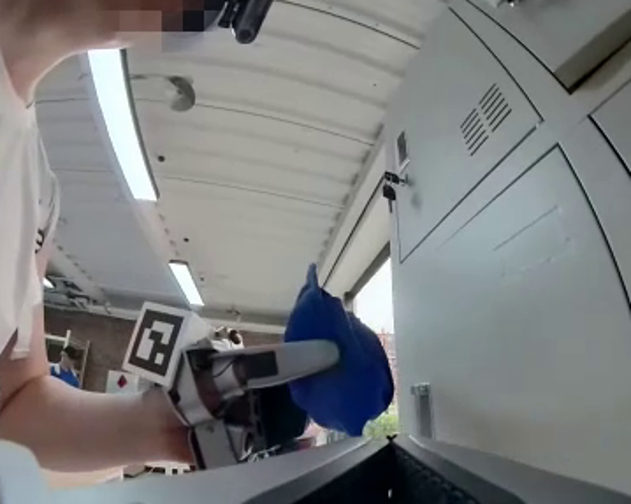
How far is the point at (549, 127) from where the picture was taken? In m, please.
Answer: 0.150 meters.
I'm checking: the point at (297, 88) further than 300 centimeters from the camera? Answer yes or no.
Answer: No.
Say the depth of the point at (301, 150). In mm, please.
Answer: 2027 millimeters.
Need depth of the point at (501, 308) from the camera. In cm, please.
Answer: 16.7 centimeters.
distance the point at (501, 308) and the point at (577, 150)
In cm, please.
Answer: 13.0 centimeters.
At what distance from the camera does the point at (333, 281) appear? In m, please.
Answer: 3.246 meters.
